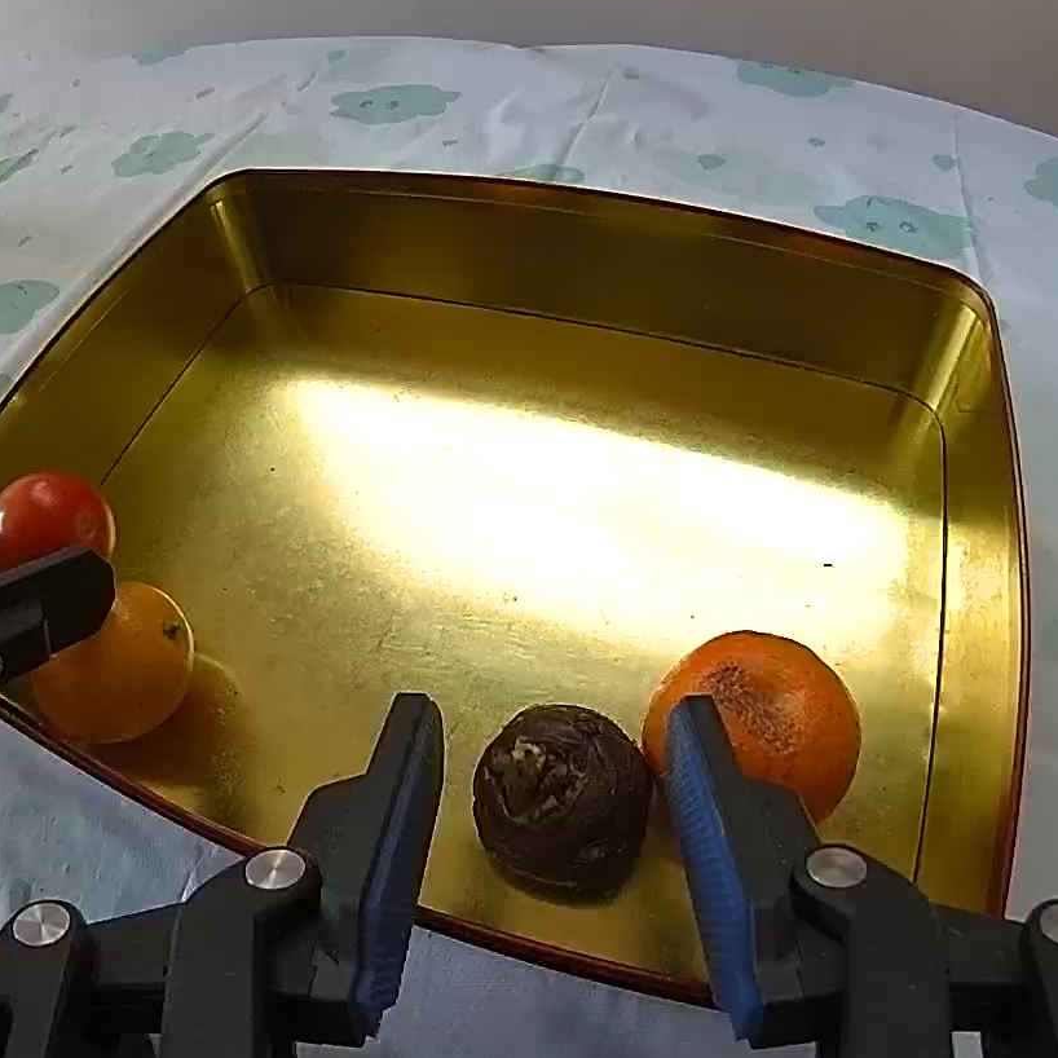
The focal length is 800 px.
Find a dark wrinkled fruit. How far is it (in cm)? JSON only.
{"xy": [559, 796], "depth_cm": 13.9}
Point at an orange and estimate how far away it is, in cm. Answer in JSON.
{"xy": [789, 713], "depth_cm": 13.5}
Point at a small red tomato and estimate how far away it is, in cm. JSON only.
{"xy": [42, 515], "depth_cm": 14.6}
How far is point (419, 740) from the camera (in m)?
0.105
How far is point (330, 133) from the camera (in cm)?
33.8
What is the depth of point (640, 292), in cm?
22.5
